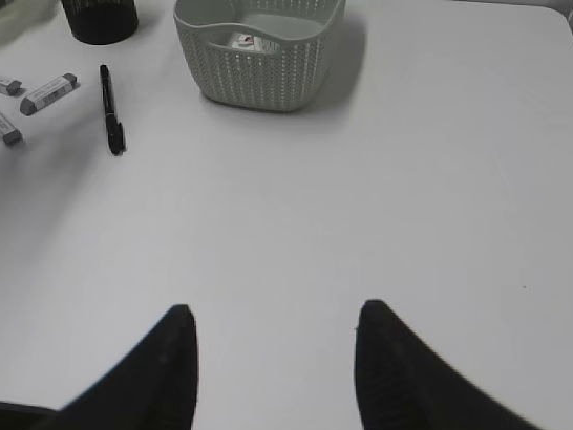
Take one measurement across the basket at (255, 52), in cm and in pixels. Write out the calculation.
Physical size ≈ 13.8 cm
Edges: (185, 55), (332, 55)
Apparent size = 332 − 185 = 147 px
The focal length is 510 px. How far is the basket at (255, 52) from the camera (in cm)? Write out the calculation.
Depth = focal length × physical size ÷ apparent size = 510 × 13.8 ÷ 147 = 47.9 cm
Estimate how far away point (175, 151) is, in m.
0.481
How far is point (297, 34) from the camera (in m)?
0.601
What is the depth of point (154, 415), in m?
0.083
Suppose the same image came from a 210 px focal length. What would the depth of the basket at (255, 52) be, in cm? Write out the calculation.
Depth = focal length × physical size ÷ apparent size = 210 × 13.8 ÷ 147 = 19.7 cm
